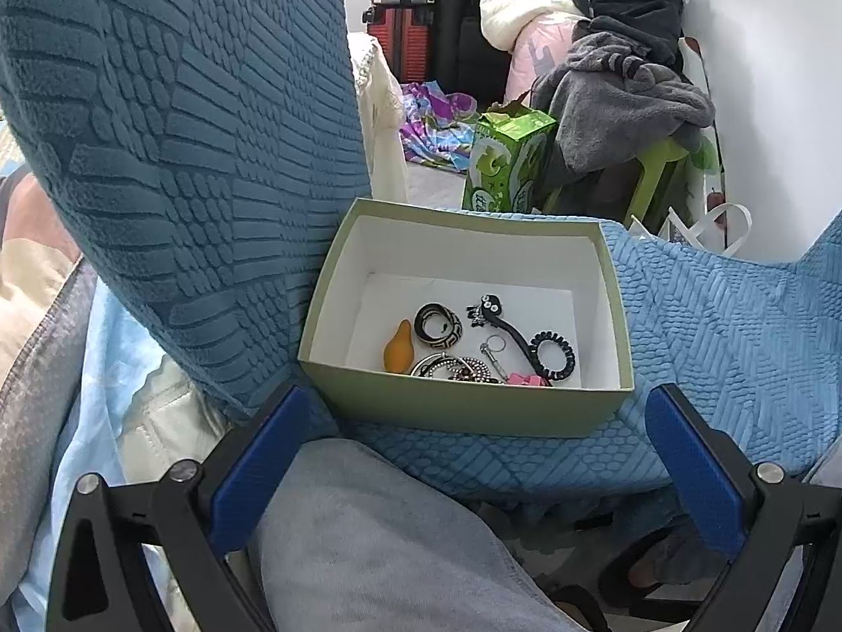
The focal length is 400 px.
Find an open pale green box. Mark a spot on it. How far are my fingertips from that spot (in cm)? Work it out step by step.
Where the fingertips would meet: pixel (475, 376), depth ≈ 13.1 cm
Open pale green box: pixel (461, 402), depth ≈ 27.7 cm
Forward = object depth - fingertip depth = 27.7 - 13.1 = 14.6 cm
Right of the fingertips ≈ -1.0 cm
Down from the fingertips ≈ 5.9 cm
Distance = sqrt(forward^2 + right^2 + down^2) = sqrt(14.6^2 + (-1.0)^2 + 5.9^2) = 15.8 cm
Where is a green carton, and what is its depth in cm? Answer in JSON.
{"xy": [508, 162], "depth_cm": 84.1}
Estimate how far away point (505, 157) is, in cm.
83.7
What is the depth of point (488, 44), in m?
1.272
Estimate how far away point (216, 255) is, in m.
0.176
